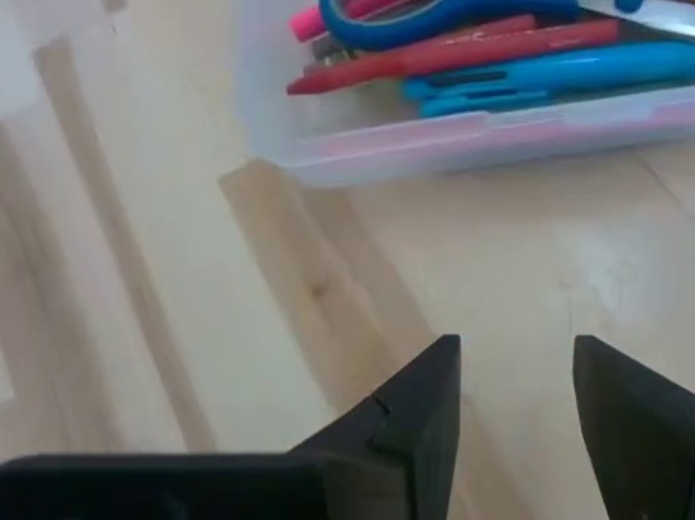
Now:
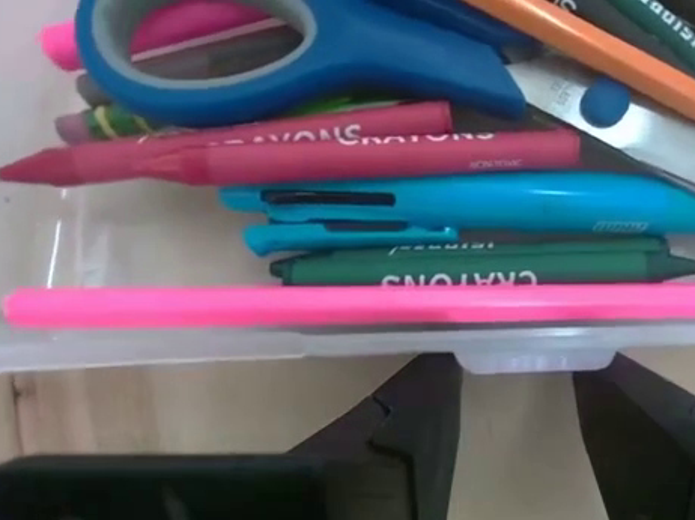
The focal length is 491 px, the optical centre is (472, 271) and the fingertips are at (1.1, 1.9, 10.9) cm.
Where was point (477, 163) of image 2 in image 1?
[553, 43]
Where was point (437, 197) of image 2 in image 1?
[532, 70]
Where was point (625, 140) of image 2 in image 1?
[644, 17]
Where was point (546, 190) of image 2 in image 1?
[601, 57]
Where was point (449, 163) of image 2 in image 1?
[537, 45]
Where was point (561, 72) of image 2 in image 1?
out of view
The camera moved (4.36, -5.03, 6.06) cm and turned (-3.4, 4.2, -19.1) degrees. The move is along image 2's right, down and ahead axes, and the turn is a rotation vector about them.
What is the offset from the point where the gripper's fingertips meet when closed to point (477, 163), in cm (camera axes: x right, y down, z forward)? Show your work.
In image 1: (553, 43)
Lens distortion: small
Without the rotation = (553, 43) rotated by (3.4, -4.2, 19.1) degrees = (594, 45)
Disparity in y = 45 − 163 = -118 px
Pixels from centre = 45 − 271 = -226 px
Depth = (focal length × move down − pixels from centre × move ahead) ÷ disparity = (491 × (-5.03) − (-226) × 6.06) ÷ (-118) = (-2469.73 − (-1369.56)) ÷ (-118) = -1100.17 ÷ (-118) = 9.3 cm
Right of the camera = (x − centre x) × depth ÷ focal length = (477 − 472) × 9.3 ÷ 491 = 0.1 cm
Down from the camera = (y − centre y) × depth ÷ focal length = (163 − 271) × 9.3 ÷ 491 = -2.0 cm
From the fingertips = (right, down, depth) − fingertips = (0.1, -2.0, 9.3) − (1.1, 1.9, 10.9) = (-1.0, -3.9, -1.6) cm
If I closed now, would that point be between the fingertips? no
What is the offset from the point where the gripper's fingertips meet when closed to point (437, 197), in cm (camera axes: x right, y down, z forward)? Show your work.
In image 1: (532, 70)
Lens distortion: small
Without the rotation = (532, 70) rotated by (3.4, -4.2, 19.1) degrees = (565, 64)
Disparity in y = 64 − 197 = -133 px
Pixels from centre = 64 − 271 = -207 px
Depth = (focal length × move down − pixels from centre × move ahead) ÷ disparity = (491 × (-5.03) − (-207) × 6.06) ÷ (-133) = (-2469.73 − (-1254.42)) ÷ (-133) = -1215.31 ÷ (-133) = 9.1 cm
Right of the camera = (x − centre x) × depth ÷ focal length = (437 − 472) × 9.1 ÷ 491 = -0.6 cm
Down from the camera = (y − centre y) × depth ÷ focal length = (197 − 271) × 9.1 ÷ 491 = -1.4 cm
From the fingertips = (right, down, depth) − fingertips = (-0.6, -1.4, 9.1) − (1.1, 1.9, 10.9) = (-1.7, -3.3, -1.8) cm
If I closed now, would that point be between the fingertips? no
